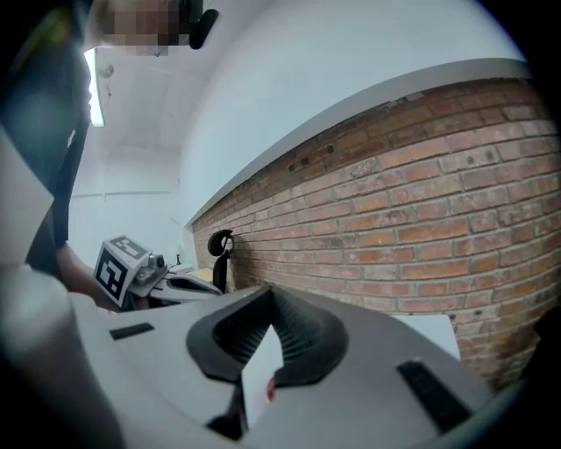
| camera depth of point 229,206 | 0.98 m |
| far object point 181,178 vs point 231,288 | point 181,178 |
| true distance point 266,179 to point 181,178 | 2.15 m |
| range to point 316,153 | 0.47 m |
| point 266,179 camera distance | 0.68 m |
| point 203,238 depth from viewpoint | 1.53 m |
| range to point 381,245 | 0.35 m |
